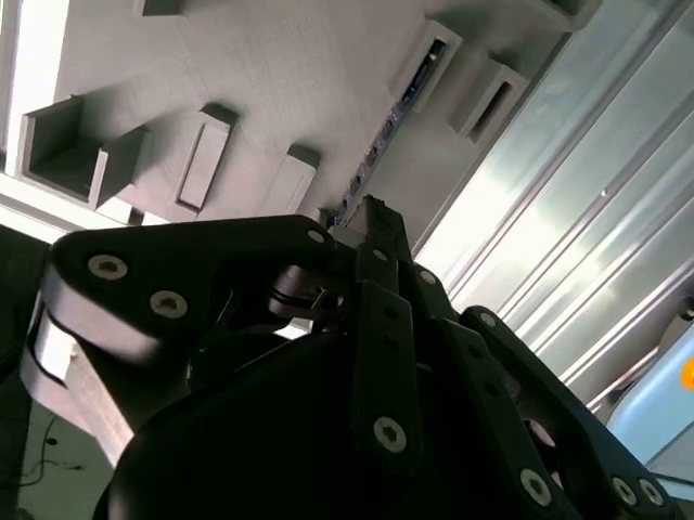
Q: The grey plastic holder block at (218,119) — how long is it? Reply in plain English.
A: It's 58 mm long.
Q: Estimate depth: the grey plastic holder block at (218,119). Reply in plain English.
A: Roughly 210 mm.
